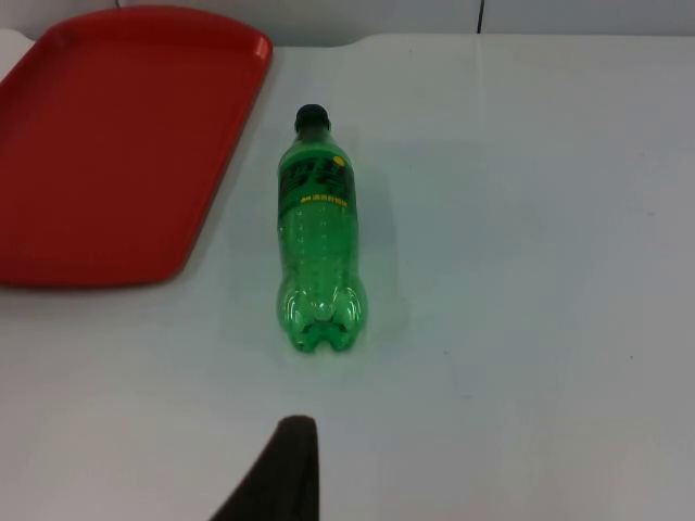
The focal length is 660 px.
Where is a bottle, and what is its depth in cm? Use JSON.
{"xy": [321, 301], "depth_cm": 43.8}
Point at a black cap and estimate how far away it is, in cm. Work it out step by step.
Position in the image: (312, 114)
Endpoints: (296, 118), (327, 116)
Size in pixels = √((327 - 296)² + (118 - 116)²) = 31 px
Actual size ≈ 2.7 cm
Distance from the camera = focal length × actual size / size in pixels = 660 × 2.7 / 31 = 57.5 cm
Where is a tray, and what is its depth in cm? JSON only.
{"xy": [126, 105], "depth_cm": 65.4}
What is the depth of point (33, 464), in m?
0.41
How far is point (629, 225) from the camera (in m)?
0.54
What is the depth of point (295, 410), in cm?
43.4
